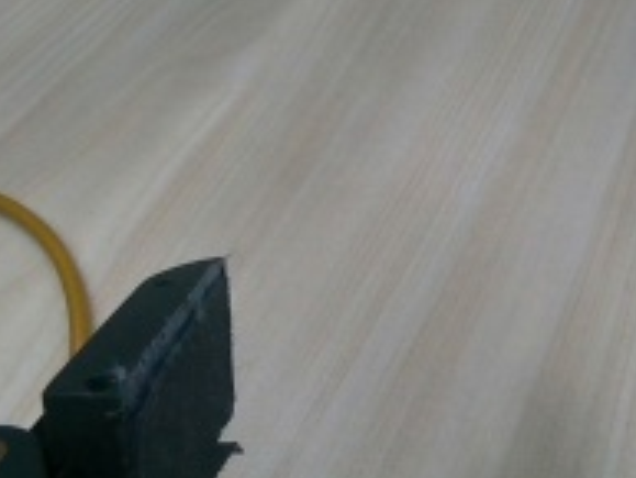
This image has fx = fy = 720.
What's the distance to the surface at (551, 301) from the camera position?
=> about 17.4 cm
What's the distance to the surface at (11, 459) from the camera position?
=> about 7.0 cm
What's the distance to the surface at (492, 390) from the camera position?
=> about 16.2 cm
What's the distance to the surface at (248, 410) from the camera position?
=> about 17.0 cm
What's the distance to the surface at (261, 110) from the camera position?
=> about 23.3 cm
